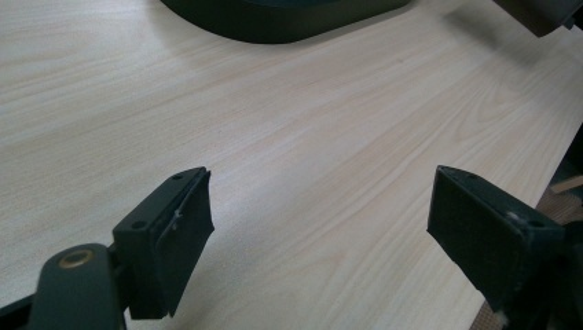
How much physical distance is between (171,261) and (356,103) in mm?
171

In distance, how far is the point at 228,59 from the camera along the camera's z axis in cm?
19.3

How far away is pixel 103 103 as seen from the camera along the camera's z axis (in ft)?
0.499

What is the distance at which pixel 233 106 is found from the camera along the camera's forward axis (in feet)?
0.579

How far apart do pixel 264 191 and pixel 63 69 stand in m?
0.123

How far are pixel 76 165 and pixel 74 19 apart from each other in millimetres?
96

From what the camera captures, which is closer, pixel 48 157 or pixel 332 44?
pixel 48 157

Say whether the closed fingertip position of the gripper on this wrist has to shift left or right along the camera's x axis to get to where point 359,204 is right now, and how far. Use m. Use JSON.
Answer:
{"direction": "right", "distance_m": 0.029}

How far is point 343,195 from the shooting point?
17.0cm

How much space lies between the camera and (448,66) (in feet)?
0.898

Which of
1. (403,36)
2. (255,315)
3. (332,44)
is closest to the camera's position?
(255,315)

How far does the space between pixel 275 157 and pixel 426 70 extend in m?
0.174

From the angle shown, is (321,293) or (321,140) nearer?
(321,293)

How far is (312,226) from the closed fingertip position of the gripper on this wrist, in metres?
0.048

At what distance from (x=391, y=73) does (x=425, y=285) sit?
161 millimetres

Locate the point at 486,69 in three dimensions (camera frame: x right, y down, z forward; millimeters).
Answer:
(193, -95, 294)

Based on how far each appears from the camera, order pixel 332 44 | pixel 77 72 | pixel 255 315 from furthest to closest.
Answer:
pixel 332 44, pixel 77 72, pixel 255 315

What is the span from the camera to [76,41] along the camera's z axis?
0.540 feet

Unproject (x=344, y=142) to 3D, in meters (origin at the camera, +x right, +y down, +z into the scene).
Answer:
(0.033, -0.015, 0.190)

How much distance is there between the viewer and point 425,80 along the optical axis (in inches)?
9.89

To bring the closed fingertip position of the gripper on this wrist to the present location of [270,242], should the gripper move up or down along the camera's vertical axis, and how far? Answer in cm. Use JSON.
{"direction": "down", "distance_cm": 3.0}

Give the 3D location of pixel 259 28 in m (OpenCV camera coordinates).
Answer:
(-0.022, -0.091, 0.197)

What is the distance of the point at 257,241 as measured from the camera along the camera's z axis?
0.143m

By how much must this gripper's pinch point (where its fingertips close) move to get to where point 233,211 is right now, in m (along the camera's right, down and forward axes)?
(-0.038, 0.015, 0.033)

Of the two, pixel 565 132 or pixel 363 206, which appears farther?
pixel 565 132

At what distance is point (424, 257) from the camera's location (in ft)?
0.547

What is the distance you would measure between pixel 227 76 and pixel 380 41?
0.481 ft
